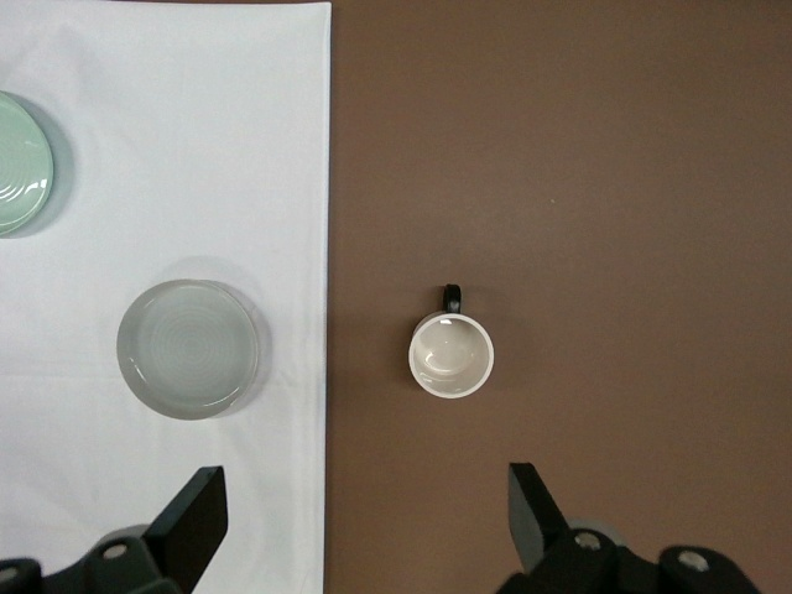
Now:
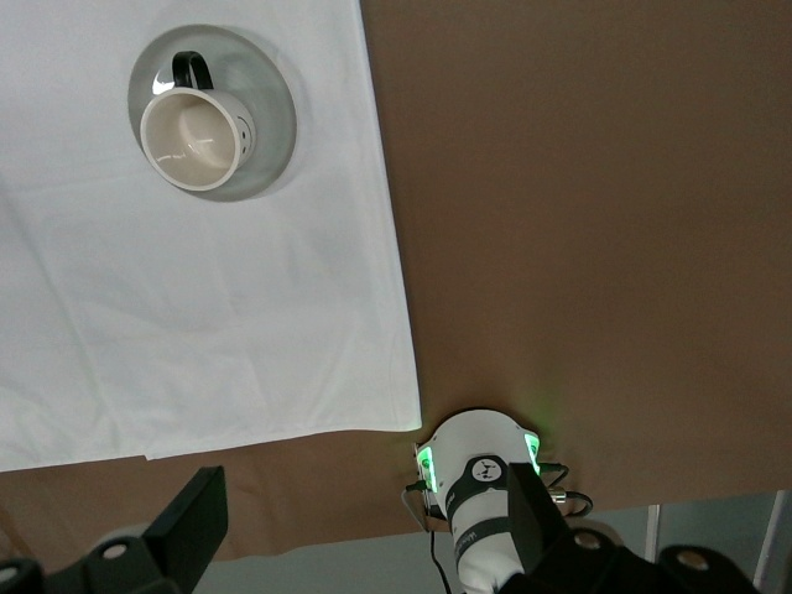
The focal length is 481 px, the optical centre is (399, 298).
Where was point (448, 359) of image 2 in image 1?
out of view
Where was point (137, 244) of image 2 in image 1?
[88, 438]
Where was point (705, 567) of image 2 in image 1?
on the gripper
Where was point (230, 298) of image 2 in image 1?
[157, 505]
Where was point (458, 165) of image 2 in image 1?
[389, 423]
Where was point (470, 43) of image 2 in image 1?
[411, 330]
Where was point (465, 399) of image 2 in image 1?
out of view
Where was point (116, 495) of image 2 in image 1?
out of view
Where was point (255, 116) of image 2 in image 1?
[223, 353]
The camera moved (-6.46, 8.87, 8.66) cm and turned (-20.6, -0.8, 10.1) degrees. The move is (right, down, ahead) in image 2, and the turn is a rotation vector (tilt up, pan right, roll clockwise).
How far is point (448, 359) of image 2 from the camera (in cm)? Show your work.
In image 1: out of view, so can't triangulate
Estimated depth ~ 67.6 cm
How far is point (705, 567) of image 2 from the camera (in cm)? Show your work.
In image 1: it moves with the camera, so can't triangulate
Estimated depth ~ 9.2 cm
